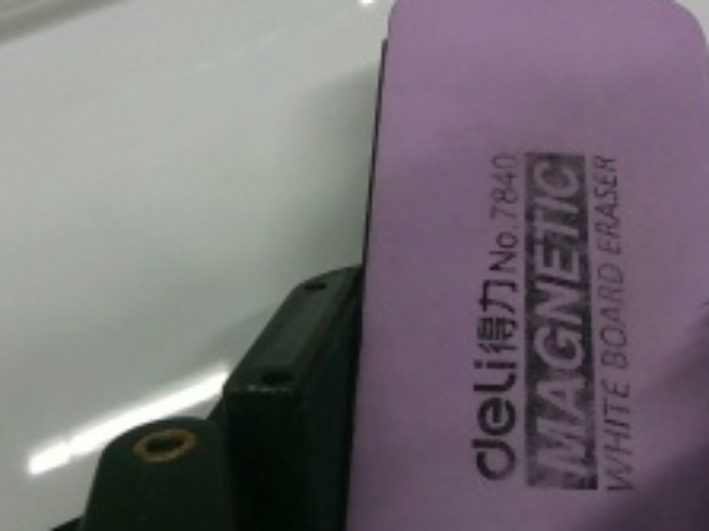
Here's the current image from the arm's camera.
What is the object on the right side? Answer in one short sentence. It is a magnetic whiteboard eraser.
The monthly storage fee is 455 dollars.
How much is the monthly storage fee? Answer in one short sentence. The monthly storage fee is 455 dollars.
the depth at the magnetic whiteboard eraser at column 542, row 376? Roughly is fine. 76 mm.
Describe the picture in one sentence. A purple Deli magnetic whiteboard eraser is seen close up beside dark gripper-like parts, against a glossy white surface.
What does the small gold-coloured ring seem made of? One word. Metal
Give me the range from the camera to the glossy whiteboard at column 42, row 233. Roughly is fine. 132 mm.
